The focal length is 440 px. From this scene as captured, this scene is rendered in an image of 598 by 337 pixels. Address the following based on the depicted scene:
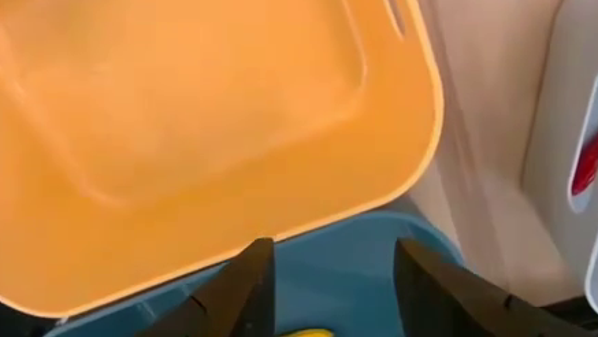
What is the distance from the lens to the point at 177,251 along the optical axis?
0.627ft

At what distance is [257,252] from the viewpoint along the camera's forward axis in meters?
0.094

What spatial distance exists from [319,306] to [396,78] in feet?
0.489

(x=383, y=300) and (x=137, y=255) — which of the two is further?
(x=383, y=300)

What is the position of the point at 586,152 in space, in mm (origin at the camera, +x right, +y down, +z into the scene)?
(142, -8, 221)

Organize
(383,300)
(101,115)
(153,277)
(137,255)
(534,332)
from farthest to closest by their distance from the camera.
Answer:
(383,300), (101,115), (137,255), (153,277), (534,332)

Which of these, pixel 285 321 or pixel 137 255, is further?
pixel 285 321

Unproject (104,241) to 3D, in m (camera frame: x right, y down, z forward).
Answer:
(-0.099, 0.037, 0.225)

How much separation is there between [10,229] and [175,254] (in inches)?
3.23

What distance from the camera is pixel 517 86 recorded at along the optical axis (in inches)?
8.70

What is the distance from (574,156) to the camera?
18.4 centimetres

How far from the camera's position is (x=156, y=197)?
0.249 meters

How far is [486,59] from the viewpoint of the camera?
0.712ft

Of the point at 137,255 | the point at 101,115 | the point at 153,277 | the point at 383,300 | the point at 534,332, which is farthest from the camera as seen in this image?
the point at 383,300

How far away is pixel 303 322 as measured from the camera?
27.7cm

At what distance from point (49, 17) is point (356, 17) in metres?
0.149

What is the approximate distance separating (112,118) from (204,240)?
9.5 centimetres

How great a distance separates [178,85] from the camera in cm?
22.8

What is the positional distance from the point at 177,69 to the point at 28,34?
0.249 feet

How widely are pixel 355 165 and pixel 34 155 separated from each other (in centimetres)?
16.8

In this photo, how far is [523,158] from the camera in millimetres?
235

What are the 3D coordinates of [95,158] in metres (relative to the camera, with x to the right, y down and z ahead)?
(-0.113, -0.006, 0.245)

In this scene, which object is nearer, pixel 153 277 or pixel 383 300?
pixel 153 277
